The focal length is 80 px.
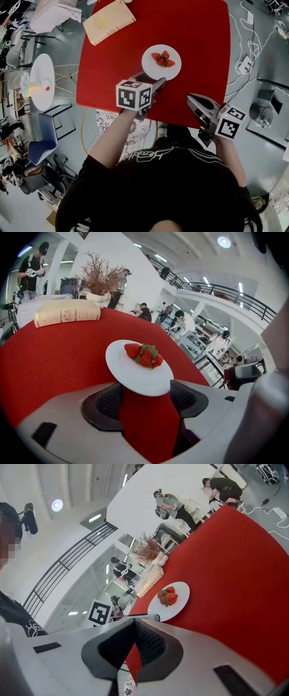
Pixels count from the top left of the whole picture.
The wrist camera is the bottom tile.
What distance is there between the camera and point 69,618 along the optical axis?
3088mm

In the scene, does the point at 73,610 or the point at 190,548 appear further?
the point at 73,610

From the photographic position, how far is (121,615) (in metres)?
0.193

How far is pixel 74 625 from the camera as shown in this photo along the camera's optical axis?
3.776 metres

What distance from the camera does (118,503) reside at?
2558 millimetres

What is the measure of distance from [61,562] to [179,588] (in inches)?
149.44

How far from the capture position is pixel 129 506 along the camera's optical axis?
8.273 feet

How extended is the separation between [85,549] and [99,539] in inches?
33.05

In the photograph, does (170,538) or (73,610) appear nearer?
(170,538)

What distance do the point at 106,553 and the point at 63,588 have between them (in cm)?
217.1

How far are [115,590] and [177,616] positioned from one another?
5.240 metres

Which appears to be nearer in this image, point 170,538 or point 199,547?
point 199,547

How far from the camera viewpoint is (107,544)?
315.1 cm

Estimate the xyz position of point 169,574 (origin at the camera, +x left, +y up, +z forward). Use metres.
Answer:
(-0.120, 0.025, 0.402)

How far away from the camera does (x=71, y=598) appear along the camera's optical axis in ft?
8.719

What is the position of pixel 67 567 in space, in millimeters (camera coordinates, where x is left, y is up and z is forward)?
(2803, 476, 2322)

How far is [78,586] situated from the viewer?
272.8 centimetres
